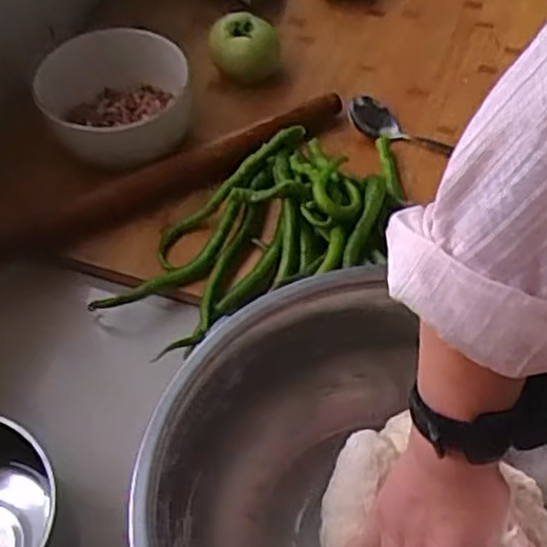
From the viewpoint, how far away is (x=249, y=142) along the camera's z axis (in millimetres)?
687

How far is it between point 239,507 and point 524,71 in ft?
1.139

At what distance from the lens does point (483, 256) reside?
1.007 feet

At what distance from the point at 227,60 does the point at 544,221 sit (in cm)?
55.1

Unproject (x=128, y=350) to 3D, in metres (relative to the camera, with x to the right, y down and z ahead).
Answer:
(-0.128, 0.072, 0.656)

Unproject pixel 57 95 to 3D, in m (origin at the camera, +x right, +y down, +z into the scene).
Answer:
(-0.209, -0.171, 0.757)

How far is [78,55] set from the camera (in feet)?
2.408

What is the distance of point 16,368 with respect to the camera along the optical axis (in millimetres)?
643

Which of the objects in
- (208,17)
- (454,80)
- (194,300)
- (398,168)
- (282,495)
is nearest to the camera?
(282,495)

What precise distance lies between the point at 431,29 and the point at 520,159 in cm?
60.8

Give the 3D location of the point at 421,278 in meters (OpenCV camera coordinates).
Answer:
(0.067, 0.003, 0.321)

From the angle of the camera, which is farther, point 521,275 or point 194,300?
point 194,300

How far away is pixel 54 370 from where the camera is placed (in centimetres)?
64.9

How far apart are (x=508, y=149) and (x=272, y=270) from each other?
0.340 meters

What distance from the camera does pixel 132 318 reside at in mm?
655

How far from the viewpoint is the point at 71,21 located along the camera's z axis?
871 millimetres

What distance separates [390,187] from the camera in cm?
66.9

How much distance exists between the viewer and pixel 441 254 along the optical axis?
12.64 inches

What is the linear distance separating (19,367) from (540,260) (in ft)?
1.604

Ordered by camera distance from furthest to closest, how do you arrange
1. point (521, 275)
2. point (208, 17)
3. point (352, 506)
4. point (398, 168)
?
point (208, 17) → point (398, 168) → point (352, 506) → point (521, 275)

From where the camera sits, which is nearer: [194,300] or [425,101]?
[194,300]

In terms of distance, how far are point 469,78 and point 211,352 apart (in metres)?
0.471
